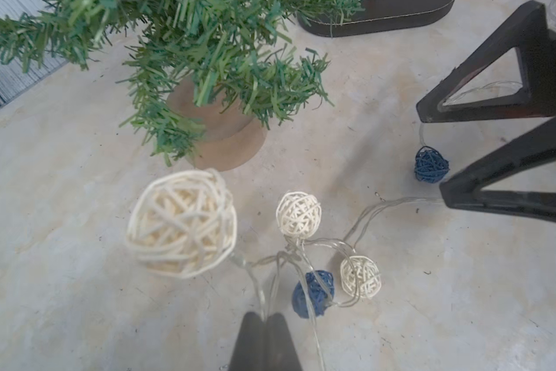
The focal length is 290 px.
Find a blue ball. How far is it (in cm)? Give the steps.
Position in the image: (431, 163)
Endpoints: (428, 182), (435, 149)
Apparent size = √((435 - 428)² + (182 - 149)²) = 34 px
Physical size ≈ 3.0 cm
Distance from the camera = focal length × physical size / apparent size = 290 × 3.0 / 34 = 25.6 cm
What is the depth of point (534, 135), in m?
0.118
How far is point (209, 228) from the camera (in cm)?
10.2
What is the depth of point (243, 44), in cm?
16.9
